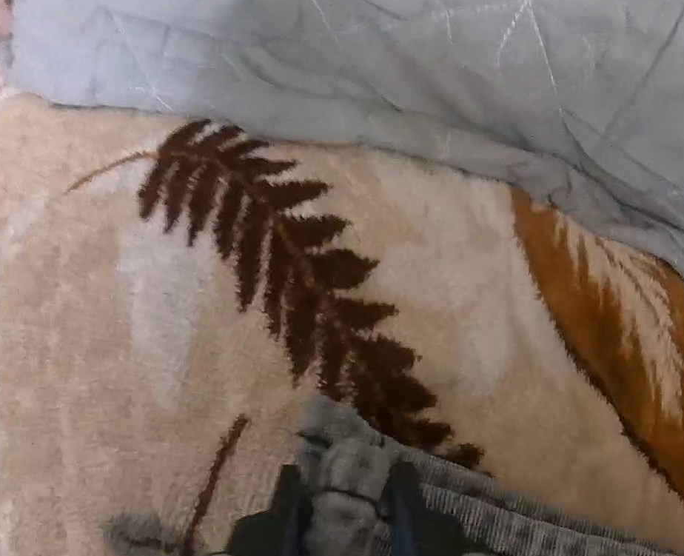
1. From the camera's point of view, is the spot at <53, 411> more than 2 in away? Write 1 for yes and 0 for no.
1
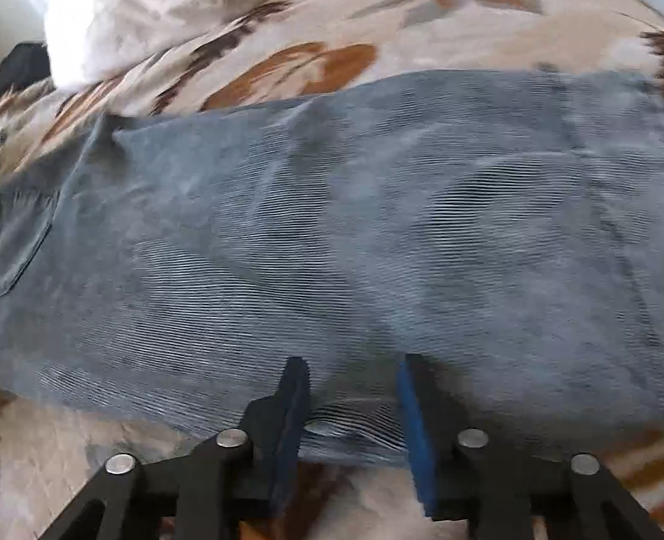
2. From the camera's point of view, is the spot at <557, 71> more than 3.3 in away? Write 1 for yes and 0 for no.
1
